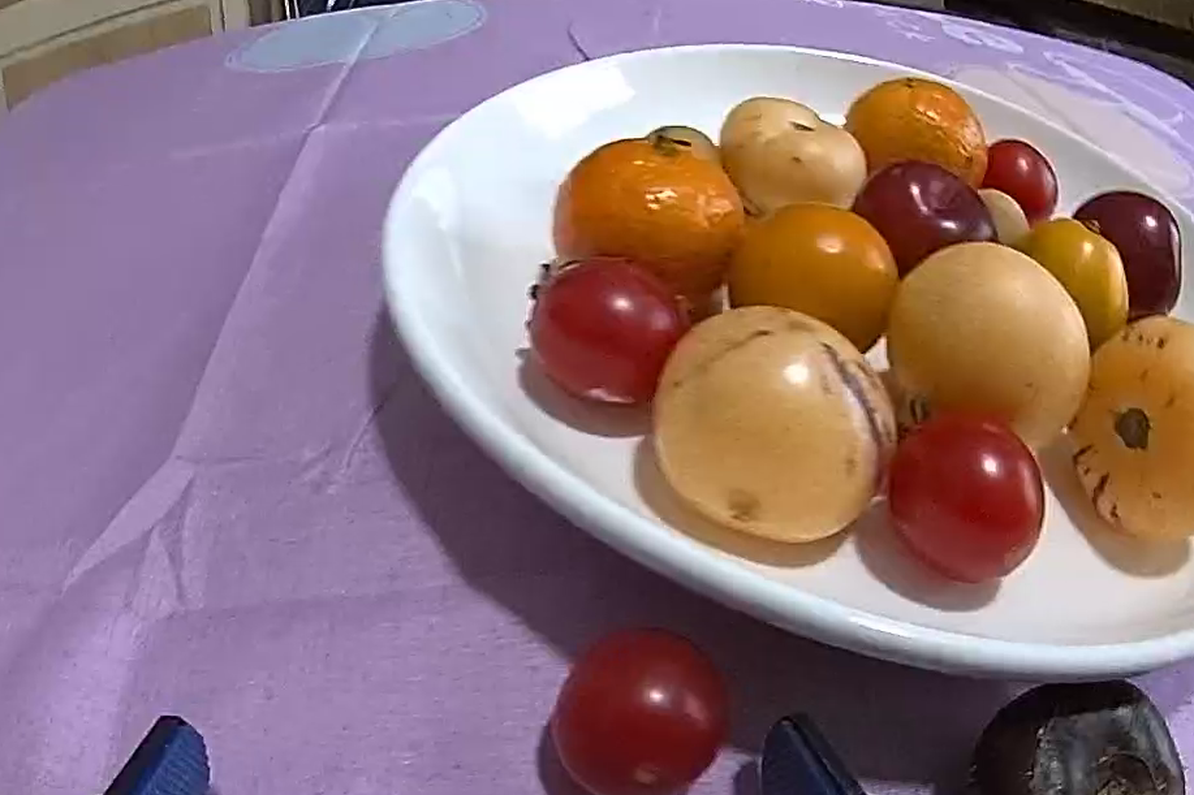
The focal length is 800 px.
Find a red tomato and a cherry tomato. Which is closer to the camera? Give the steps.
Red tomato: at (602, 324), depth ≈ 15.4 cm
Cherry tomato: at (638, 724), depth ≈ 11.1 cm
Comparison: 11.1 < 15.4
Closer: cherry tomato
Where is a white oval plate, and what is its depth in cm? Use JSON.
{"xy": [1094, 606], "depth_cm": 12.6}
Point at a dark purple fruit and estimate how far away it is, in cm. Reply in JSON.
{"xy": [1080, 776], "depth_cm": 9.4}
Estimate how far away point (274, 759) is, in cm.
13.6
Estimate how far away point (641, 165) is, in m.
0.168
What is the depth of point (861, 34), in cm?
39.8
